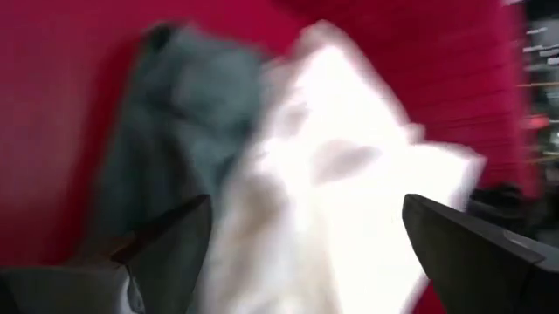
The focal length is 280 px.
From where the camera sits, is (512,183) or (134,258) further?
(512,183)

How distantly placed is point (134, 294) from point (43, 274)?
23mm

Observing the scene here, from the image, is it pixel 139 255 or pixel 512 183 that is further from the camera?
pixel 512 183

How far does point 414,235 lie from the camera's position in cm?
9.8

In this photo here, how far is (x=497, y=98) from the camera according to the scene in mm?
363

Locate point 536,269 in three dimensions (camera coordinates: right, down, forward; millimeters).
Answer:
(51, 22, 56)

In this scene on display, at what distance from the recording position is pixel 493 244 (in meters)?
0.07

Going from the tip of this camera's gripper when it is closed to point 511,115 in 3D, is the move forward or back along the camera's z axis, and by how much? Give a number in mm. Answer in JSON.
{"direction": "forward", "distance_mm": 247}

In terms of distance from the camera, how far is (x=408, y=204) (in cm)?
10.4

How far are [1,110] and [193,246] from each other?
5.05 inches

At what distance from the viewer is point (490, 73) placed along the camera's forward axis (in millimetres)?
358

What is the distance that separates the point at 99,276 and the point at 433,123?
45.4cm

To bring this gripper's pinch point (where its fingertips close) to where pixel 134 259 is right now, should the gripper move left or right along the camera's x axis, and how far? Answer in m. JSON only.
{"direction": "left", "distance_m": 0.042}

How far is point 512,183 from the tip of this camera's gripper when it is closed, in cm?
36.7

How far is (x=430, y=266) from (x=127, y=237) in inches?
3.53

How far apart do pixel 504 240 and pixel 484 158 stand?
380mm

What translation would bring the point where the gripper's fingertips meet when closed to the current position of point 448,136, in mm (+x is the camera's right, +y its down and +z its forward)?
(231, -54, 297)

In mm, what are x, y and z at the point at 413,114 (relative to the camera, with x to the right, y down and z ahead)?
(202, -70, 432)

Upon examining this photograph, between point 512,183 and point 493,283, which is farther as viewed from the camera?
point 512,183

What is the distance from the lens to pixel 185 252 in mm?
84

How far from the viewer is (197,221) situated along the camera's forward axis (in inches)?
3.59

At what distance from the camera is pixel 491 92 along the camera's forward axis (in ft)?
1.20

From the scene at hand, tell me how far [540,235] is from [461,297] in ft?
0.80

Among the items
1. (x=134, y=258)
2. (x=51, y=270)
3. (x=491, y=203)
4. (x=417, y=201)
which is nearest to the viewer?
(x=51, y=270)

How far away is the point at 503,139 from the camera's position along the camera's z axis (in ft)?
1.19

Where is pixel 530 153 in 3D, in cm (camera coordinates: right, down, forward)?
(31.7, -0.8, 35.6)

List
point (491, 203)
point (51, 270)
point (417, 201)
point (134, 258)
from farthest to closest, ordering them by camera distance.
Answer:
point (491, 203) > point (417, 201) > point (134, 258) > point (51, 270)
